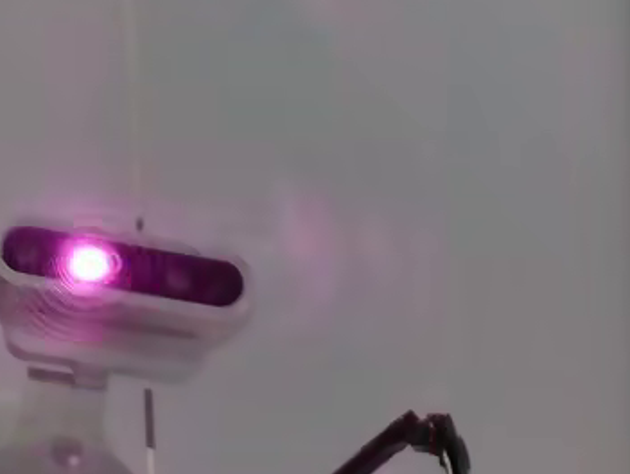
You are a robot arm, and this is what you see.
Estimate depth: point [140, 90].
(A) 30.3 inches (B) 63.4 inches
(A)
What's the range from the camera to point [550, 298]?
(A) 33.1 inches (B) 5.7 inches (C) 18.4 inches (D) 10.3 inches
(A)
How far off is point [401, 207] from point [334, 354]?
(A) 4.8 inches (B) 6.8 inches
(A)
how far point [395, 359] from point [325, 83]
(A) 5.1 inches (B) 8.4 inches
(B)
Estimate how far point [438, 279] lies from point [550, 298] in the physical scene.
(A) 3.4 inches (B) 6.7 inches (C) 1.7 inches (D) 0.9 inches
(A)
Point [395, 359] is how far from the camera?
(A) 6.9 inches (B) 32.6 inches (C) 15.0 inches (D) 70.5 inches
(B)
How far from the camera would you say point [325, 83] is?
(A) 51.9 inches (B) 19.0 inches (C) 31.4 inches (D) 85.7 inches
(C)
